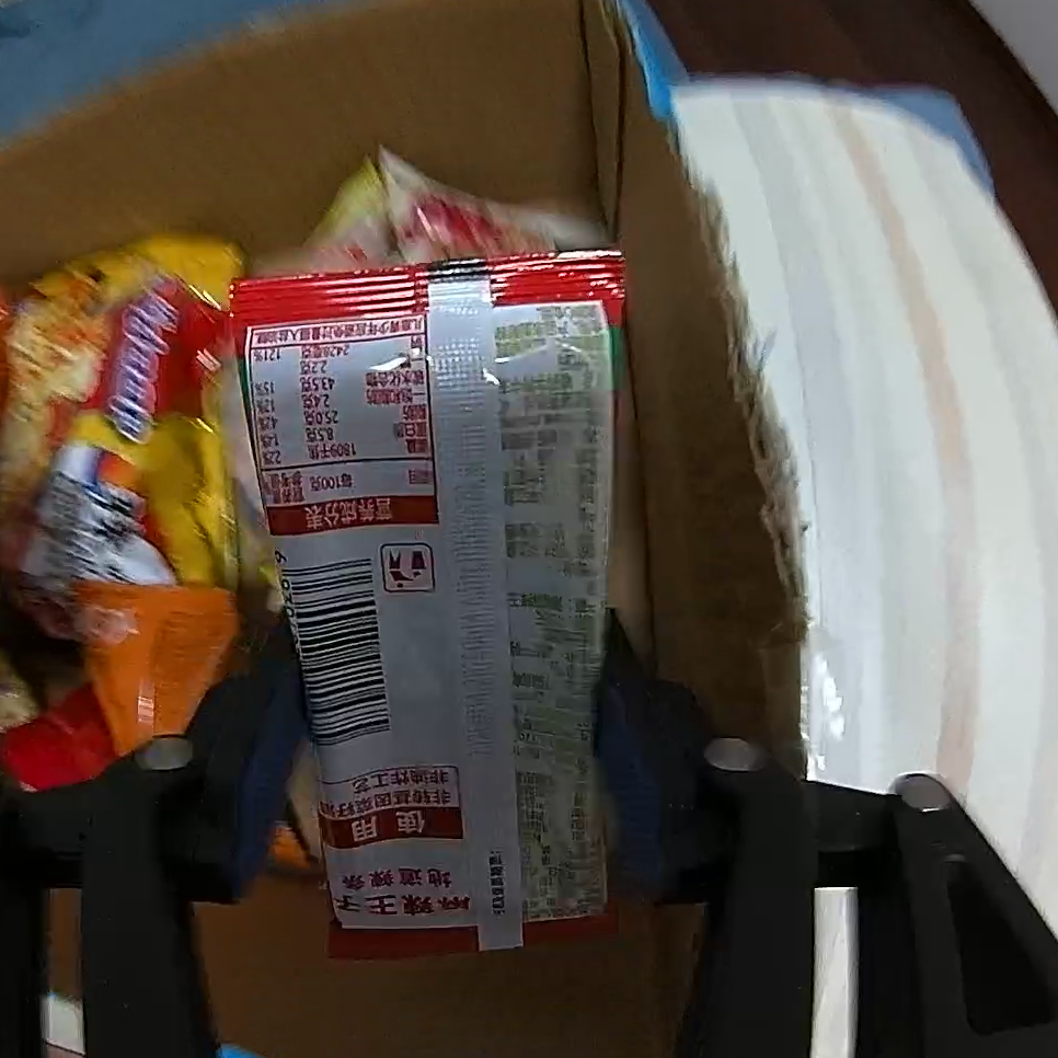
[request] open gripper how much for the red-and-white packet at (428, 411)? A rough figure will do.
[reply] 5 cm
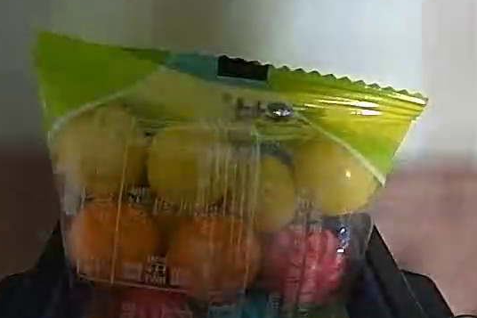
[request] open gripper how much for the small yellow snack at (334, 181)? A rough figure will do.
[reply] 1 cm
